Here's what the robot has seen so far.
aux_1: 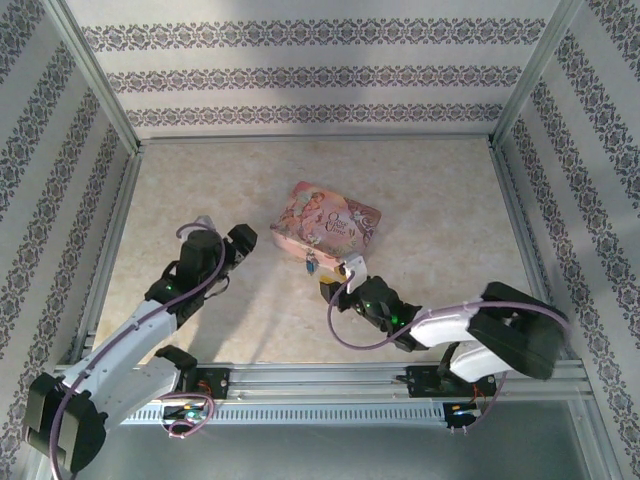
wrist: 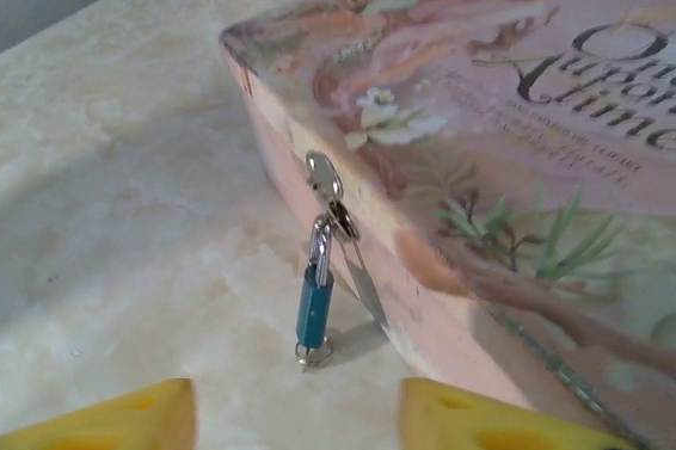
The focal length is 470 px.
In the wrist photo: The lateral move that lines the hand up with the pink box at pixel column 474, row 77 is 6 centimetres right.
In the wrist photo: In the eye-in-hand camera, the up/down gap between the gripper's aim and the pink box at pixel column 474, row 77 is 5 centimetres up.
